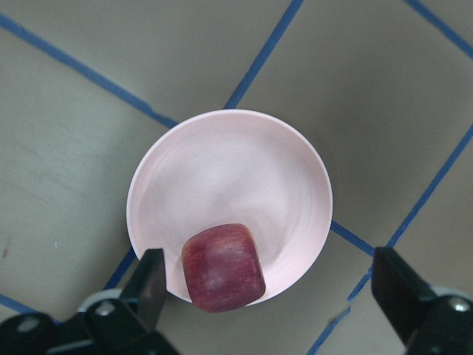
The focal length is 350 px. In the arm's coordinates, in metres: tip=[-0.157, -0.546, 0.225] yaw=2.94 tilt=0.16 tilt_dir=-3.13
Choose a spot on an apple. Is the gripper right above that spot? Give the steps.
Apple: at (220, 262)
Going straight down, the gripper lands at: (228, 182)
Offset right in the image: about -0.014 m
Offset up in the image: about -0.055 m
Image right, in the arm's axes = (cos(yaw), sin(yaw)) = (cos(2.94), sin(2.94)) = (-0.980, 0.200)
Image up, in the arm's axes = (-sin(yaw), cos(yaw)) = (-0.200, -0.980)
Move = offset right * image right + offset up * image up = -0.014 * (-0.980, 0.200) + (-0.055) * (-0.200, -0.980) = (0.025, 0.051) m
Target = tip + move = (-0.157, -0.546) + (0.025, 0.051) = (-0.132, -0.495) m
Length of the move = sqrt(0.025^2 + 0.051^2) = 0.057 m
Lined up (within 0.02 m)? 0.057 >= 0.02, so no
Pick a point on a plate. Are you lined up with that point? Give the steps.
Plate: at (229, 166)
Going straight down, the gripper lands at: (228, 182)
Offset right in the image: about 0.002 m
Offset up in the image: about 0.017 m
Image right, in the arm's axes = (cos(yaw), sin(yaw)) = (cos(2.94), sin(2.94)) = (-0.980, 0.200)
Image up, in the arm's axes = (-sin(yaw), cos(yaw)) = (-0.200, -0.980)
Move = offset right * image right + offset up * image up = 0.002 * (-0.980, 0.200) + 0.017 * (-0.200, -0.980) = (-0.005, -0.016) m
Target = tip + move = (-0.157, -0.546) + (-0.005, -0.016) = (-0.162, -0.562) m
Length of the move = sqrt((-0.005)^2 + (-0.016)^2) = 0.017 m
Lined up (within 0.02 m)? 0.017 < 0.02, so yes
